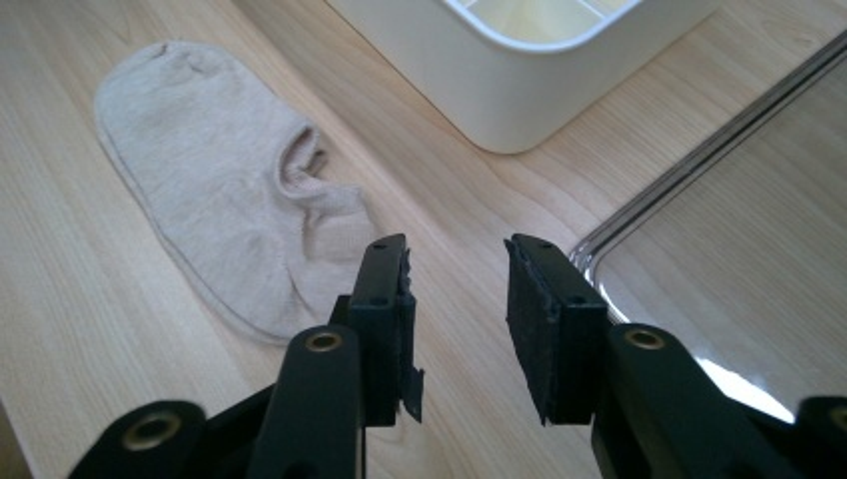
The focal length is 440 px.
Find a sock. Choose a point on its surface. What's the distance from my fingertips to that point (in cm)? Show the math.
Where the fingertips would meet: at (457, 264), depth ≈ 11.2 cm
Sock: at (226, 224), depth ≈ 20.4 cm
Ahead = object depth - fingertip depth = 20.4 - 11.2 = 9.2 cm
Right of the fingertips ≈ -10.1 cm
Down from the fingertips ≈ -1.3 cm
Total distance = √(ahead² + right² + down²) = √(9.2² + (-10.1)² + (-1.3)²) = 13.7 cm
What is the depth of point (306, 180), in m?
0.211
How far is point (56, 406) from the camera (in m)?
0.176
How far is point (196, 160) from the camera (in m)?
0.217
